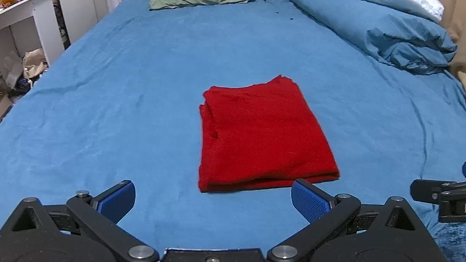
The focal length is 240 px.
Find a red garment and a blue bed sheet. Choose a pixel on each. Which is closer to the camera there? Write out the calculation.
Red garment: at (263, 134), depth: about 42.4 cm
Blue bed sheet: at (118, 96), depth: about 56.5 cm
Comparison: 42.4 < 56.5
Closer: red garment
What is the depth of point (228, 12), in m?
1.111
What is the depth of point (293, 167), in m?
0.356
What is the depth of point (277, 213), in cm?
30.8
